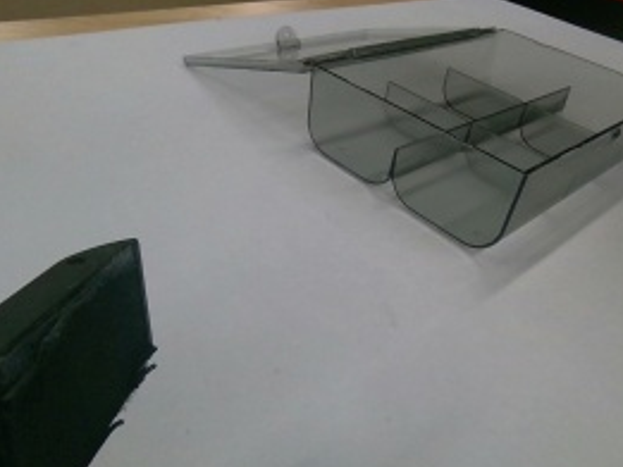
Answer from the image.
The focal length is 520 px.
1. How far is pixel 82,8 from where the picture was taken? [centimeters]
approximately 145.1 cm
2. How much distance lies between the box at 488,127 and pixel 51,67, point to point? [centimeters]
approximately 26.2 cm
3. Find out if the box at 488,127 is farther than 50 cm from the camera
Write 1 for yes and 0 for no.
0
